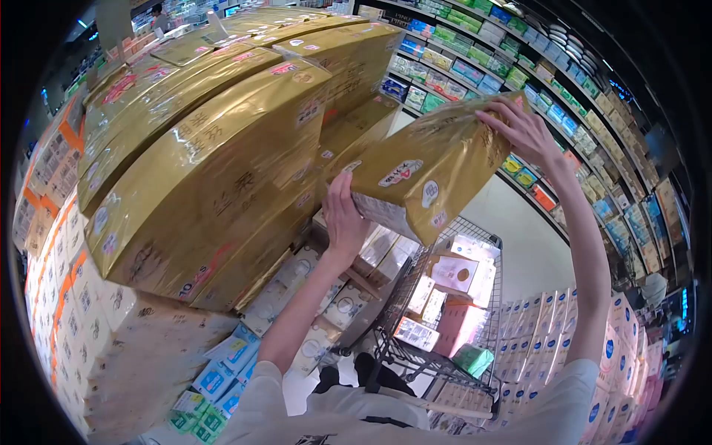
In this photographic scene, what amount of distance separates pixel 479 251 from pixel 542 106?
5.973 feet

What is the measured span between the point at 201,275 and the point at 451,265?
3.122 feet

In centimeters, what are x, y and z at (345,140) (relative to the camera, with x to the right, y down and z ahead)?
(-4.4, -23.7, 59.2)

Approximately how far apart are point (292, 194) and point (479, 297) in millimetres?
834

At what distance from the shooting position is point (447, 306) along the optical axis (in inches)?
41.48

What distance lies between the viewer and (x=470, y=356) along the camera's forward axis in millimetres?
700

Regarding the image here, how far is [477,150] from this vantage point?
0.957ft

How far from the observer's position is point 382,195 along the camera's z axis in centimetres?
28.5

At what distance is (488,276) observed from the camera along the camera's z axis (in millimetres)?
908

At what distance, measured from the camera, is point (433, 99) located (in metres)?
2.199

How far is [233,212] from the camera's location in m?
0.313

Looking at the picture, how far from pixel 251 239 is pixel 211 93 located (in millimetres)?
302

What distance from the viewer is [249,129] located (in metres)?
0.226

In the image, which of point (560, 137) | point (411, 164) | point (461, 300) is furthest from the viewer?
point (560, 137)

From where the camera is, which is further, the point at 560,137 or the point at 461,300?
the point at 560,137

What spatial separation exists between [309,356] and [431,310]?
536 mm

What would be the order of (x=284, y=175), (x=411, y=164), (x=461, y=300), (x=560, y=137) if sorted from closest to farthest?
(x=411, y=164), (x=284, y=175), (x=461, y=300), (x=560, y=137)

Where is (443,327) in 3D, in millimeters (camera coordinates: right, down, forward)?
(413, 506, 1022)

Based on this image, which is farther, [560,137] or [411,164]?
[560,137]

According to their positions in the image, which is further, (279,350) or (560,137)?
(560,137)

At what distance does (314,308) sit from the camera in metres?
0.379

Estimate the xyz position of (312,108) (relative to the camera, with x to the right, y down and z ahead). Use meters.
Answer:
(-0.075, -0.182, 0.310)

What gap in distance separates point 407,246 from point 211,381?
845 mm
